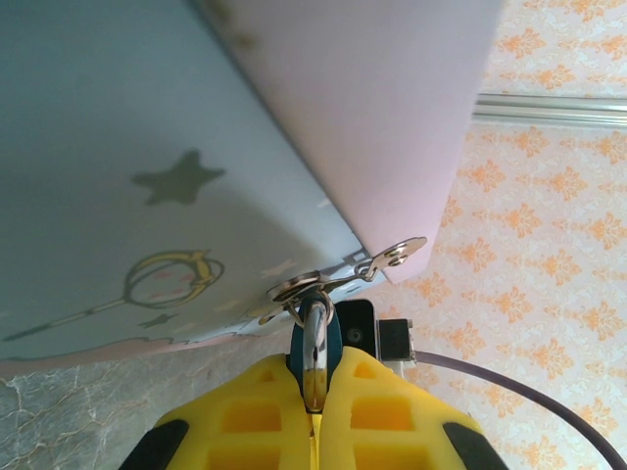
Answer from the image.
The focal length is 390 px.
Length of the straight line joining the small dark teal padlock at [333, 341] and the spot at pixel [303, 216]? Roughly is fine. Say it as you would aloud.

Three centimetres

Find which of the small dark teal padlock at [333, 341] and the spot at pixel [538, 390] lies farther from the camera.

The spot at pixel [538, 390]

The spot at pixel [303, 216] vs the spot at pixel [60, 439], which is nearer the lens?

The spot at pixel [303, 216]

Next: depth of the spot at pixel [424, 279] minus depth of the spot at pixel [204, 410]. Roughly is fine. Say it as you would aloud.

Fifty-nine centimetres

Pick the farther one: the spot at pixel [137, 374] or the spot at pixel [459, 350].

The spot at pixel [459, 350]

